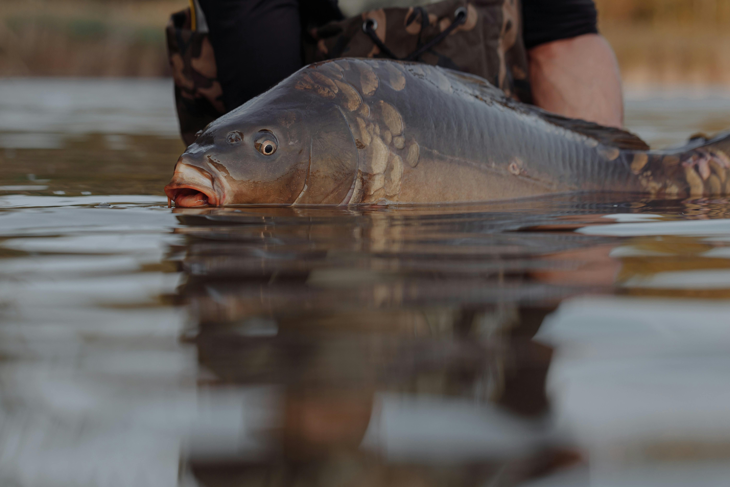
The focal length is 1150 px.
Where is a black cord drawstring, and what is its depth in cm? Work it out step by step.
Location: (422, 49)
Opposite edges: (374, 42), (466, 20)
Apparent span = √((466 − 374)² + (42 − 20)²) = 95 px
Physical span ≈ 10.5 cm
Depth = focal length × physical span / apparent span = 1150 × 10.5 / 95 = 127.1 cm
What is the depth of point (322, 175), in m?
1.010
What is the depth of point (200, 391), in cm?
63.2
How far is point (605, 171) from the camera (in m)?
1.145
